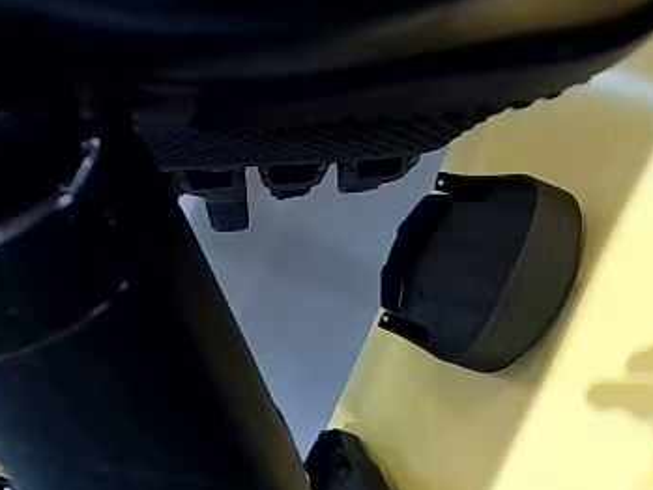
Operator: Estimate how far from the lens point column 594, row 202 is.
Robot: About 399 mm
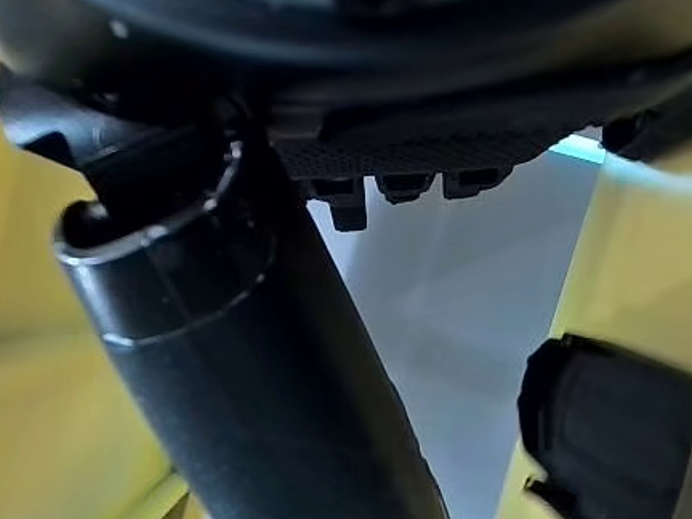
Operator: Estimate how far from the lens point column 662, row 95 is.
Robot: About 63 mm
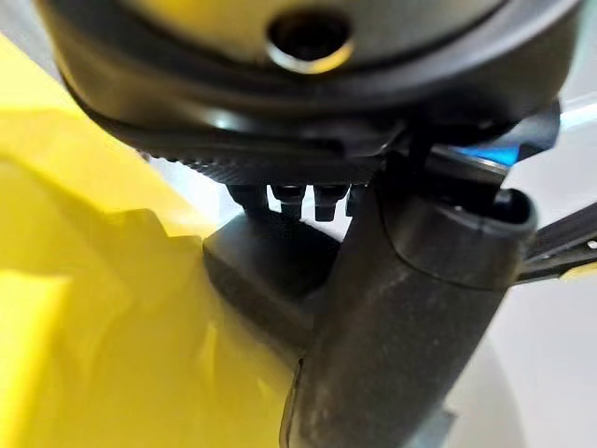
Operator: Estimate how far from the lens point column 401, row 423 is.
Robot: About 68 mm
